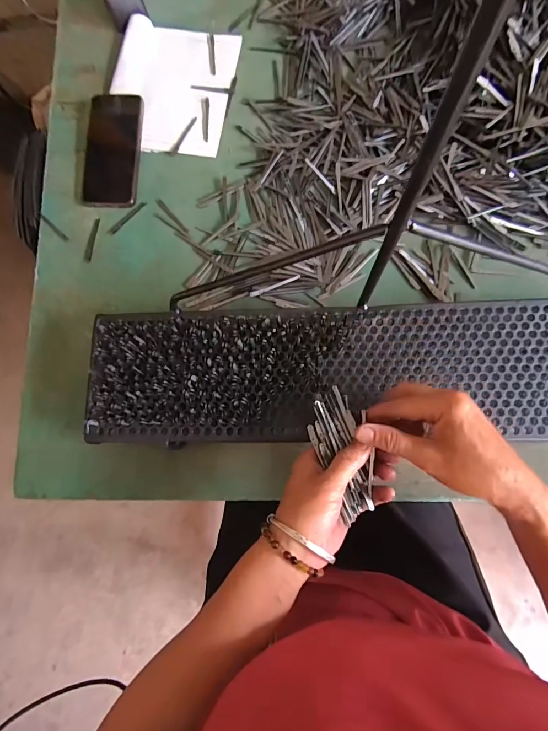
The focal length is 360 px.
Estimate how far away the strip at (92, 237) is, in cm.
50.3
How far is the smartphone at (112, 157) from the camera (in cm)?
51.0
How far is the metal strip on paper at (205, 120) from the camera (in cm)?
51.6
